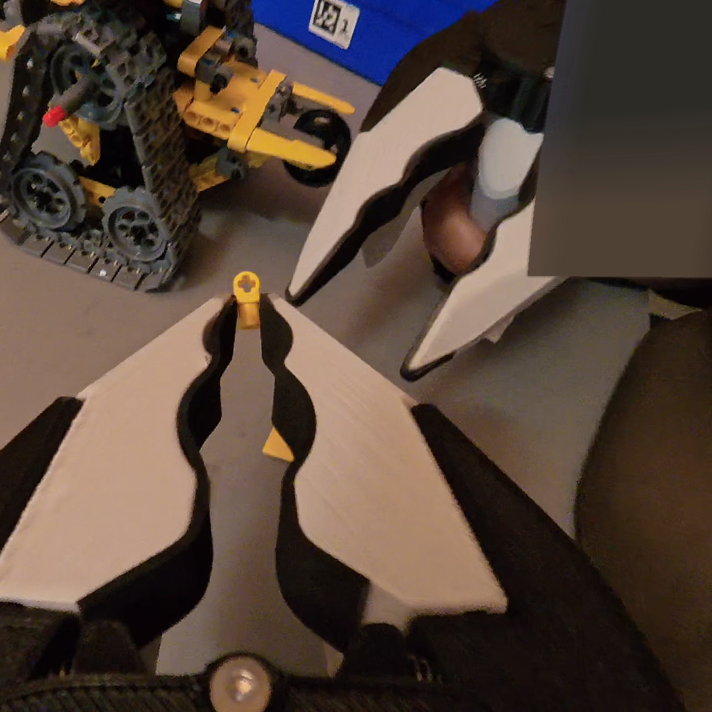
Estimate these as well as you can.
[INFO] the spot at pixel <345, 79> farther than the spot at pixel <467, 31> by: 9.8 in
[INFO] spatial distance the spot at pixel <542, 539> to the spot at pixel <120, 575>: 2.2 in
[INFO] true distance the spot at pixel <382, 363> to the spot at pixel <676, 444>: 5.0 in
